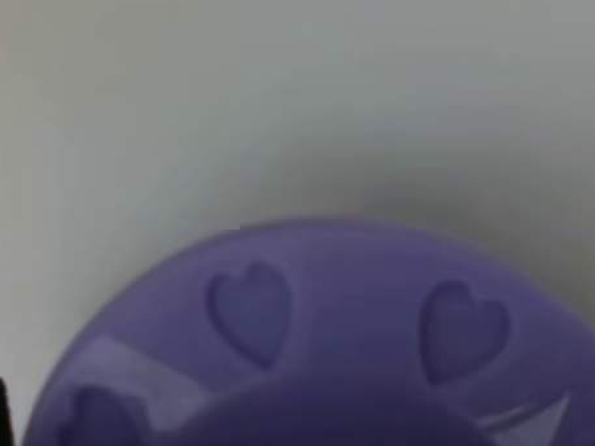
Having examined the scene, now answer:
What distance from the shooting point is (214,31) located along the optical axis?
0.489 feet

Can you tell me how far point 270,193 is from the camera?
0.152m

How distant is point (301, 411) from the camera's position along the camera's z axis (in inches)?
3.43

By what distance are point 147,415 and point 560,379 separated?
4.6cm

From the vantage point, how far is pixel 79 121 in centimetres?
15.2

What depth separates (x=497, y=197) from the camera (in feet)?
0.493

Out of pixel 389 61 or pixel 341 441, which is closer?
pixel 341 441

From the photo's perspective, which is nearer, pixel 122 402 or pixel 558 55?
pixel 122 402

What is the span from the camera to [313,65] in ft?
0.489

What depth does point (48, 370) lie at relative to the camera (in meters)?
0.157

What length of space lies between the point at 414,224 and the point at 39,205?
0.238ft

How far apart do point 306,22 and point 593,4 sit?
0.172 ft

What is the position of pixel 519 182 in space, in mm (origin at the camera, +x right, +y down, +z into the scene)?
(42, -8, 150)

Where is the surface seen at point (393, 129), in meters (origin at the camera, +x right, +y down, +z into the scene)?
(0.018, -0.018, 0.150)

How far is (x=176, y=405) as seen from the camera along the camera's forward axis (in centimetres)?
8.7

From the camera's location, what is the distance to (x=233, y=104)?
0.150 meters

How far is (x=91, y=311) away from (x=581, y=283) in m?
0.094

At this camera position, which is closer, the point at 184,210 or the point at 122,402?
the point at 122,402

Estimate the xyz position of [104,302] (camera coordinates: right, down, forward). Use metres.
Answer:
(-0.038, 0.016, 0.155)

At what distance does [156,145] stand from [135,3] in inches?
1.07

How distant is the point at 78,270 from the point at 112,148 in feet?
0.081
